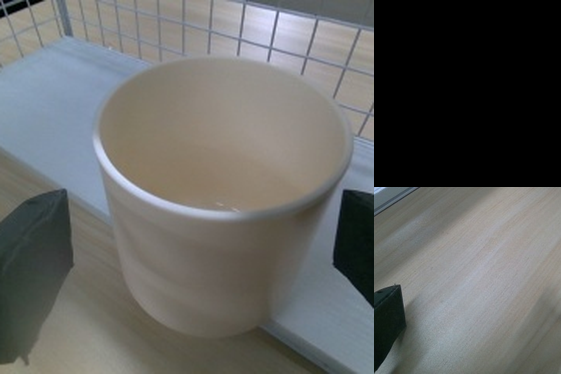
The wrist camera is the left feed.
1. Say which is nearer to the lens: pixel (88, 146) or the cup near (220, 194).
cup near (220, 194)
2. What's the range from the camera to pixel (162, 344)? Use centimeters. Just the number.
16.2
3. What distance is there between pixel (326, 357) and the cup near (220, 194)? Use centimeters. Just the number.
9.1
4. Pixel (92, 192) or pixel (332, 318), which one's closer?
pixel (332, 318)
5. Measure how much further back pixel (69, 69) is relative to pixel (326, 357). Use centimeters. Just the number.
16.6
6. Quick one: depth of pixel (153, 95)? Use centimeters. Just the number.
14.7
